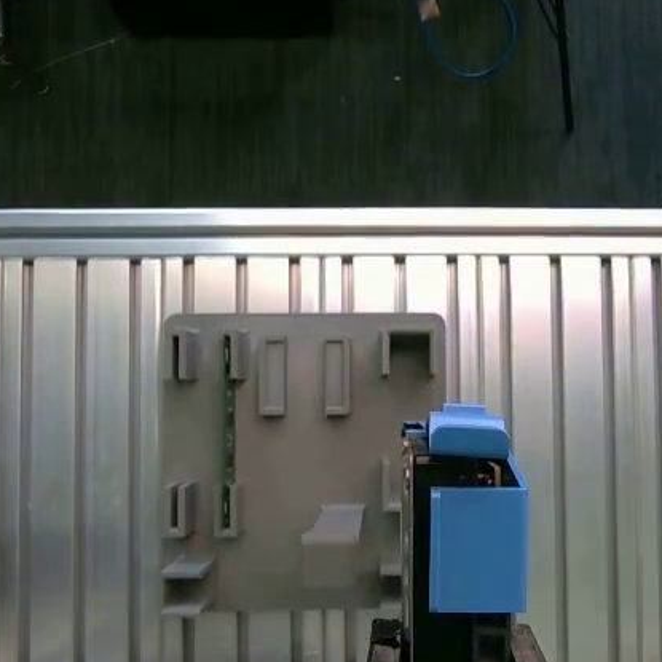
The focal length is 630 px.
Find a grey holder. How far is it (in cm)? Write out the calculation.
Pixel: (286, 409)
Endpoints: (303, 315), (303, 608)
Apparent size = 608 − 315 = 293 px
Physical size ≈ 21.4 cm
Depth = focal length × physical size ÷ apparent size = 630 × 21.4 ÷ 293 = 46.0 cm
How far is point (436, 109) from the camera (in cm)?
130.6
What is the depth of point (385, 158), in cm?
129.7
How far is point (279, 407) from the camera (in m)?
0.45
